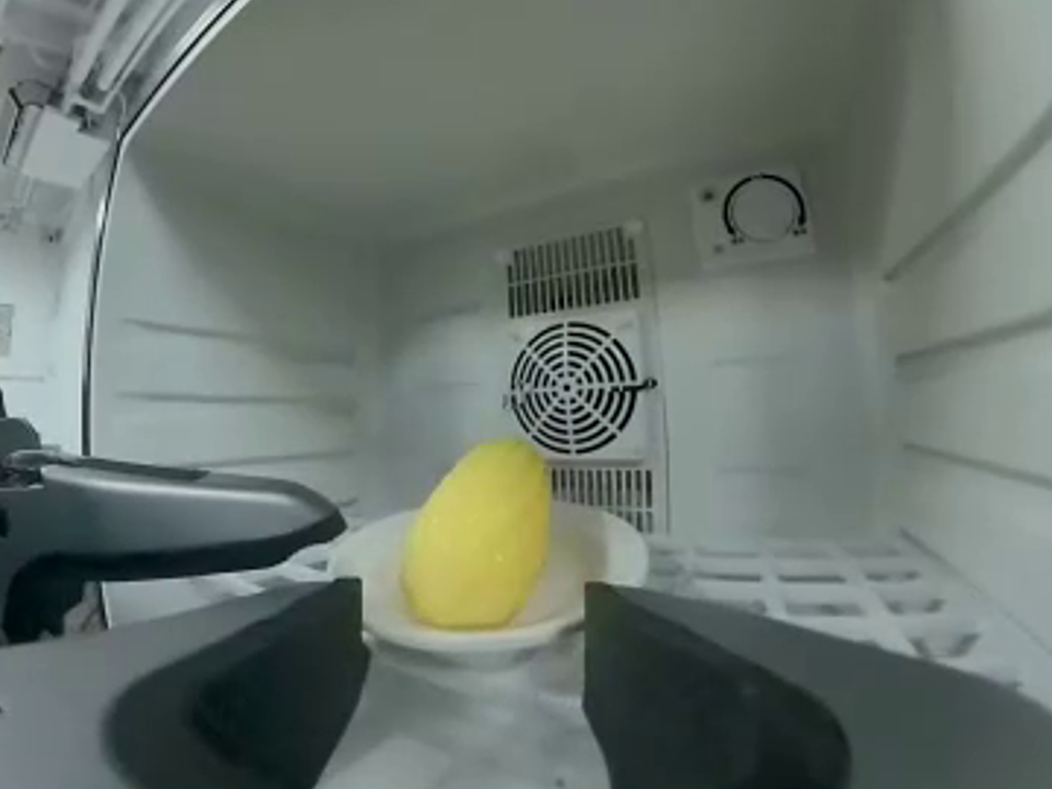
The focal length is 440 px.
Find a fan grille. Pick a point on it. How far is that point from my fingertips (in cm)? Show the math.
Where the fingertips would meet: at (441, 570), depth ≈ 10.7 cm
Fan grille: at (577, 390), depth ≈ 25.9 cm
Ahead = object depth − fingertip depth = 25.9 − 10.7 = 15.2 cm
Right of the fingertips ≈ 7.1 cm
Down from the fingertips ≈ -3.7 cm
Straight-line distance = √(ahead² + right² + down²) = √(15.2² + 7.1² + (-3.7)²) = 17.2 cm
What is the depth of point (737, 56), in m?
0.15
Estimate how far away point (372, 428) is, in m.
0.35
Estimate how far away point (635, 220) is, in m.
0.25
